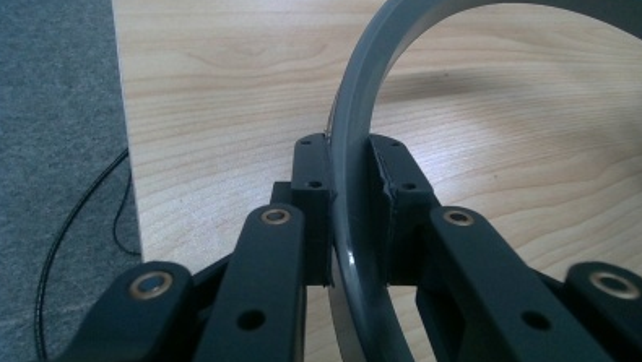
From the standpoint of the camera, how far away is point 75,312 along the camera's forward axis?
0.654 metres

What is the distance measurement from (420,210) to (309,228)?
0.026 meters

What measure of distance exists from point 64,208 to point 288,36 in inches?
28.36

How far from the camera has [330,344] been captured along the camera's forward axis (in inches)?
5.84

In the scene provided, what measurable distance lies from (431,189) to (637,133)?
10.05 inches

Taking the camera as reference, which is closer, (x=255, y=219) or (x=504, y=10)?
(x=255, y=219)

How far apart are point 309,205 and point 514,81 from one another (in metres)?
0.210

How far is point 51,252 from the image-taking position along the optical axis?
0.677 metres

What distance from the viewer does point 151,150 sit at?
0.161 m

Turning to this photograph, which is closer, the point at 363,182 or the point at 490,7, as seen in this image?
the point at 363,182

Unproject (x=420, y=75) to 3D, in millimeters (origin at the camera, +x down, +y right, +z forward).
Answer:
(-65, 61, 213)

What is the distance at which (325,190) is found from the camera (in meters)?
0.083

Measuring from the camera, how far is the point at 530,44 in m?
0.249

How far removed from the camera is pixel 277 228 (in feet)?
0.240

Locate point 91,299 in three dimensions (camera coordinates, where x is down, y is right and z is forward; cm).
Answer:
(22.3, -43.0, 66.7)

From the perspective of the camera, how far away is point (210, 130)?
171 mm

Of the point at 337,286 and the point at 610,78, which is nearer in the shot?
the point at 337,286
